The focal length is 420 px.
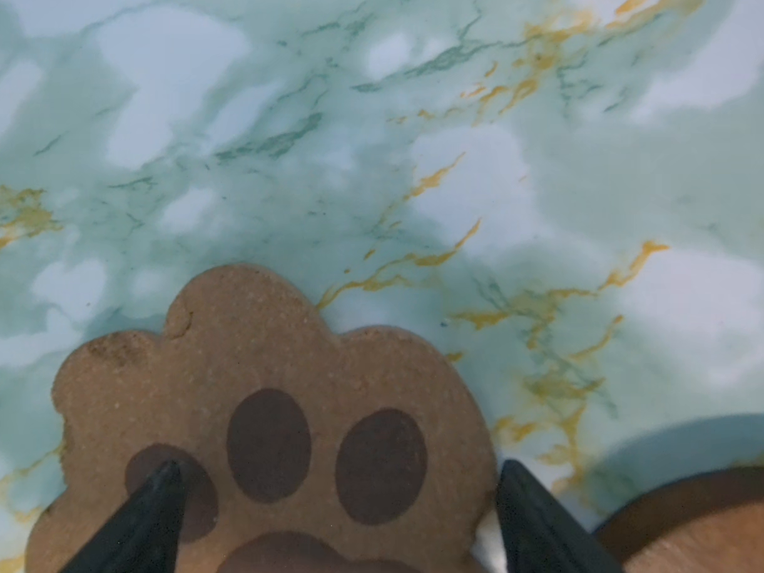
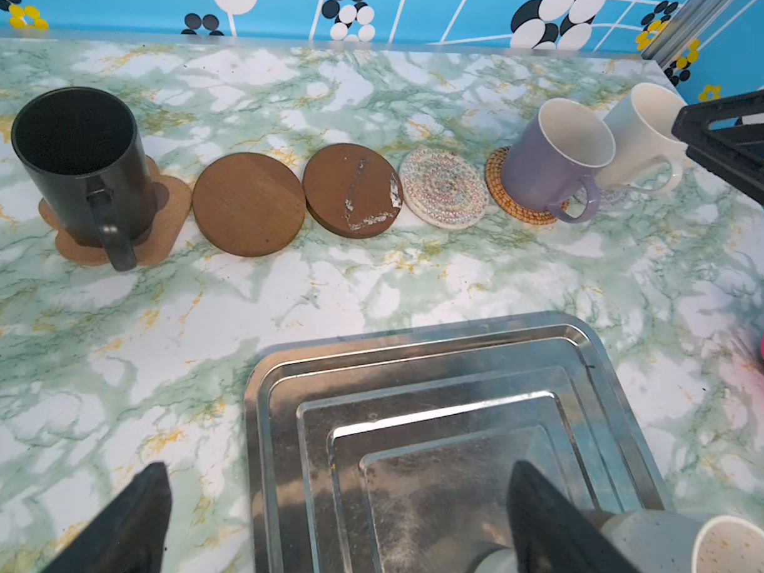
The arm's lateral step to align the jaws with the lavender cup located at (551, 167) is 22 centimeters right.
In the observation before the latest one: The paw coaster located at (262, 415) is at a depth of 10 centimeters.
